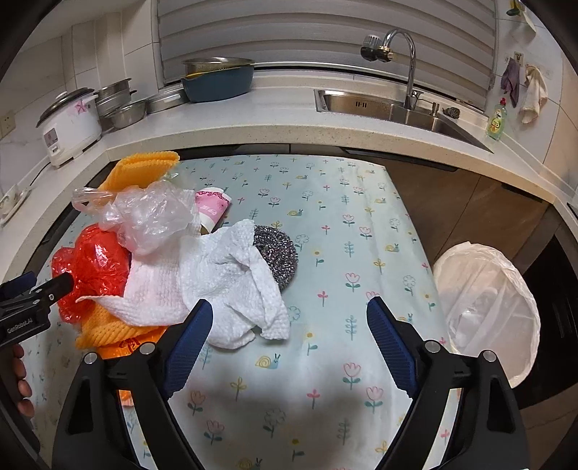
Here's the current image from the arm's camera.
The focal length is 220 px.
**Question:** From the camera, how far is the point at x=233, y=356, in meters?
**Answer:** About 0.176 m from the camera.

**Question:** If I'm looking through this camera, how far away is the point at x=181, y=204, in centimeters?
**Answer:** Maybe 17.4 cm.

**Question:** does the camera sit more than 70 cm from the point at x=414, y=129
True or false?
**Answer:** False

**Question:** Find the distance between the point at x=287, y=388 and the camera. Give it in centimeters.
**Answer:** Roughly 15.7 cm from the viewpoint.

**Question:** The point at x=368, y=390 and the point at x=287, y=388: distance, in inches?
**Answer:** roughly 2.7 in

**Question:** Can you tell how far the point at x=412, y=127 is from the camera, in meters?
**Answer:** It's about 0.436 m away.

